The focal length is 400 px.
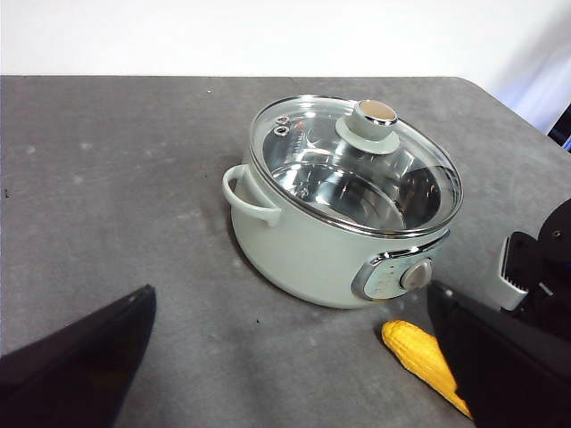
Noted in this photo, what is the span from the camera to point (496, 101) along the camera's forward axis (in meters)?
1.030

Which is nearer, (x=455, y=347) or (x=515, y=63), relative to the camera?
(x=455, y=347)

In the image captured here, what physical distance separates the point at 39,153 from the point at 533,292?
1.855 feet

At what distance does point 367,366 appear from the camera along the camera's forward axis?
418 millimetres

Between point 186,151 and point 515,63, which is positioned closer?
point 186,151

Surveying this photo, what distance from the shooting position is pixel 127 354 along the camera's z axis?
11.1cm

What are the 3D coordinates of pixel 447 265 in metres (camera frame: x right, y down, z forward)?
(0.213, 0.070, 0.557)

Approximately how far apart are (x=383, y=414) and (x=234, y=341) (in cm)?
15.8

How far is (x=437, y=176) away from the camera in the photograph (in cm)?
47.8

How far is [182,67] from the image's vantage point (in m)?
0.754

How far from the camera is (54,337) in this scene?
93mm

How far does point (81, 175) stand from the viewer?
0.515 m

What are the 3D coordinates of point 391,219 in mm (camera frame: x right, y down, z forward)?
(128, 7, 522)

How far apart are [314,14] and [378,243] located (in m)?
0.600

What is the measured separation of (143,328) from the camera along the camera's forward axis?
0.120 m

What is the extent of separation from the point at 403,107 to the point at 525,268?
650mm

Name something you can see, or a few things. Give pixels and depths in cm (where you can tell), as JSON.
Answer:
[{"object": "pot", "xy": [303, 259], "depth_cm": 39.3}, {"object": "glass lid", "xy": [357, 170]}, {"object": "corn", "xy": [419, 352], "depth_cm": 39.9}]

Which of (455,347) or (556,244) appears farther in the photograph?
(556,244)
